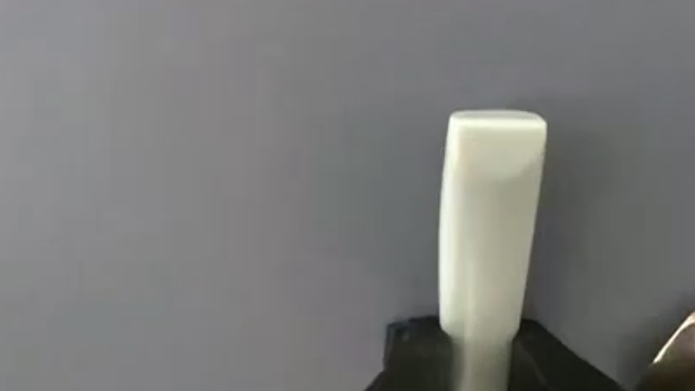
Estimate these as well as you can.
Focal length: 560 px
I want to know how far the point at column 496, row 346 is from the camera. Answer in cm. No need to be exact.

9 cm

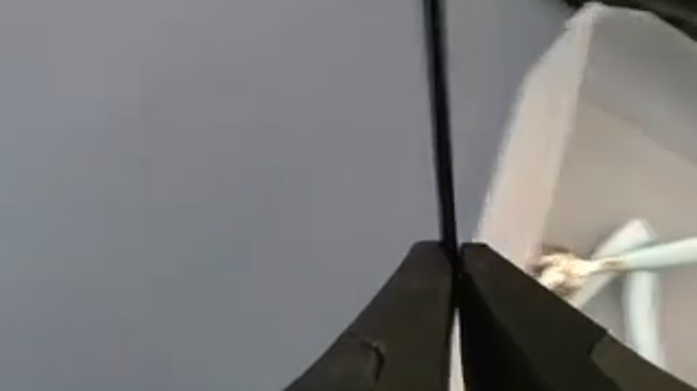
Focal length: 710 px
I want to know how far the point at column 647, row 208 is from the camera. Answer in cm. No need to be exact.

38 cm

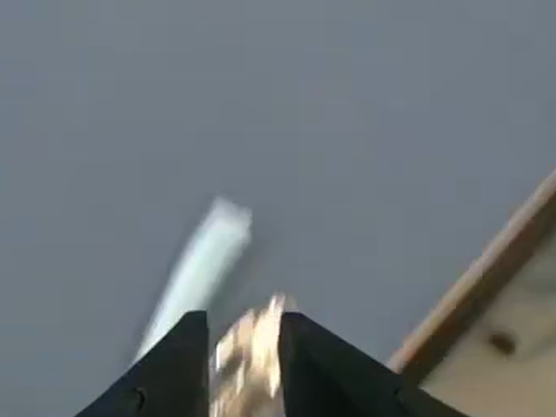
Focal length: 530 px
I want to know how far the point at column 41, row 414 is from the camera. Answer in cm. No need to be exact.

20 cm

